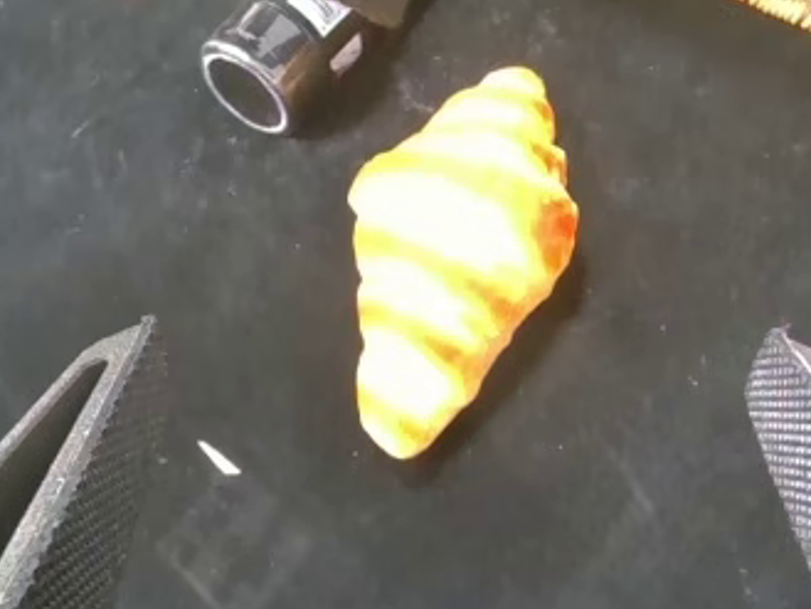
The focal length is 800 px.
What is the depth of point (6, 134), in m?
0.394
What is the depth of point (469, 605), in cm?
28.0
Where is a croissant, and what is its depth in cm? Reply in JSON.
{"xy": [454, 262], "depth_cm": 27.1}
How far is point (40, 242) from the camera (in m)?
0.370
